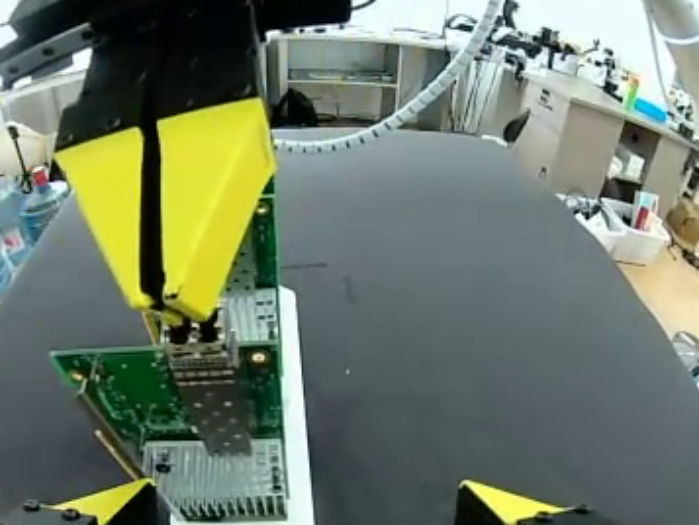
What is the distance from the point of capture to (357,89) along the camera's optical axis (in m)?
2.703

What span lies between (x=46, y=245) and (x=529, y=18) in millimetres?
2852

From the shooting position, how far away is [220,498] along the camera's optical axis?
5.54 inches

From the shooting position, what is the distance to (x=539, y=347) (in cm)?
31.6

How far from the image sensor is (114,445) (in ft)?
0.357

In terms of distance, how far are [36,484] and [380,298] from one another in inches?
11.75

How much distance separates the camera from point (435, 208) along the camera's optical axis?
476 mm

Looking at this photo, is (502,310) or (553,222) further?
(553,222)

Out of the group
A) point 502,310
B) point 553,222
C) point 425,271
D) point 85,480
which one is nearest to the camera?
point 85,480

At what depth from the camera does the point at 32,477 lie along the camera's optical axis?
0.588ft

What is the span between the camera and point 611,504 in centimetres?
20.4

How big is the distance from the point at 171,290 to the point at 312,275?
288mm

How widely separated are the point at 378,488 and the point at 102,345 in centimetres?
23.2

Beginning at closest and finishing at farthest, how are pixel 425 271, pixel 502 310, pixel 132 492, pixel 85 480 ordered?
1. pixel 132 492
2. pixel 85 480
3. pixel 502 310
4. pixel 425 271

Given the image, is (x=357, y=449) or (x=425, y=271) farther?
(x=425, y=271)

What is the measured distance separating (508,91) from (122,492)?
8.036ft

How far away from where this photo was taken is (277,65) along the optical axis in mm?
2300

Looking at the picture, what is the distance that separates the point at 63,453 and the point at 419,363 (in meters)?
0.260

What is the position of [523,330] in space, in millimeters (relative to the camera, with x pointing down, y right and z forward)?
(53, 151, 330)

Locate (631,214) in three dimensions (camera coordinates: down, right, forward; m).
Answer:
(-0.347, 1.605, 1.947)

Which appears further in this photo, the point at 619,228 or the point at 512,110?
the point at 512,110

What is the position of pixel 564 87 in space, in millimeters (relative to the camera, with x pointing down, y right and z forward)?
(-915, 1078, 1733)

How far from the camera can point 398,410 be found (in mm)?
257
